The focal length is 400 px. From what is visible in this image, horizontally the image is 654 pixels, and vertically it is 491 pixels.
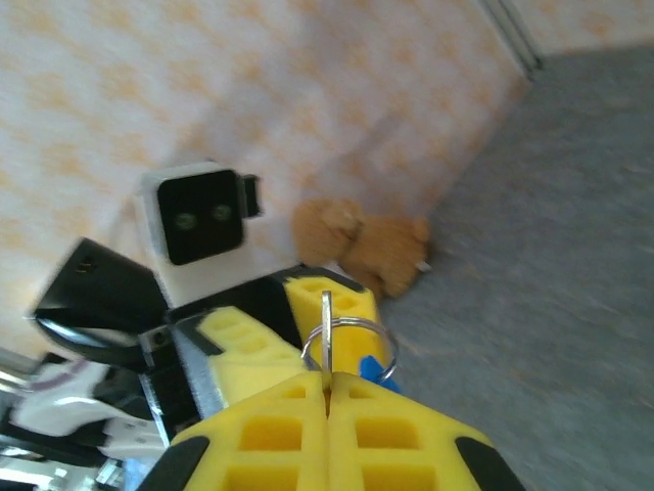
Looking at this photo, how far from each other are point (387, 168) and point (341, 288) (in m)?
0.626

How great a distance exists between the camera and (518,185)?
0.629 meters

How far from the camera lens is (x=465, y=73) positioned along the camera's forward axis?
2.541 feet

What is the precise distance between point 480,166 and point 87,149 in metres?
0.648

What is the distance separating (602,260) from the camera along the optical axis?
466 millimetres

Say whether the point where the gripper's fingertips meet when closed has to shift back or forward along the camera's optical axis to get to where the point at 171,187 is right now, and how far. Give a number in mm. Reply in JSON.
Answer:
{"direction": "forward", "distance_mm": 82}

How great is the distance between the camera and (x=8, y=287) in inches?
24.12

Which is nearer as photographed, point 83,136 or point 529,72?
point 83,136

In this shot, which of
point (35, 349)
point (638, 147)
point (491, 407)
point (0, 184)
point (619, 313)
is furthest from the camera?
point (35, 349)

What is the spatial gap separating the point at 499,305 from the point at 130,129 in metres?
0.593

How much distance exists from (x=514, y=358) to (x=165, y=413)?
42.6 cm

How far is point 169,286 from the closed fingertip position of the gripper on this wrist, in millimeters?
125

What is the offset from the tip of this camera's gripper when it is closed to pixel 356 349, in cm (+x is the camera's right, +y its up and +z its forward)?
(1.0, -0.7, 6.4)

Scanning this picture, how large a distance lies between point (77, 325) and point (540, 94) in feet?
2.556

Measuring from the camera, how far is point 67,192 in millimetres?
600

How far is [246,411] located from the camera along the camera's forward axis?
0.072 m

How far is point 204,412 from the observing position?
148mm

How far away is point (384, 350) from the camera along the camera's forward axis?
0.156m

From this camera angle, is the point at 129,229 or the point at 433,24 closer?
the point at 129,229

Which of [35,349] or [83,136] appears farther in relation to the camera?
[35,349]

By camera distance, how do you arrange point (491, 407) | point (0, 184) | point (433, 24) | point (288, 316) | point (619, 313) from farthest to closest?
point (433, 24) > point (0, 184) > point (491, 407) > point (619, 313) > point (288, 316)

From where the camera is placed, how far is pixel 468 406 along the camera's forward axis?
48.8 centimetres

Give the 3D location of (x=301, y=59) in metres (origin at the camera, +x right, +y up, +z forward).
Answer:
(-0.048, 0.302, 0.659)

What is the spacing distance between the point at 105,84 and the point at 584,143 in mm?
703

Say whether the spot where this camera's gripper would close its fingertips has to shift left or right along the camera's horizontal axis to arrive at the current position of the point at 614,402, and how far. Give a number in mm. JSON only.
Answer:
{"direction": "right", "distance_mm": 274}

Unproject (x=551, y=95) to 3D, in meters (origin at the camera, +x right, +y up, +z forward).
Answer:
(0.383, 0.254, 0.688)

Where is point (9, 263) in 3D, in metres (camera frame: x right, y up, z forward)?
(-0.489, -0.032, 0.602)
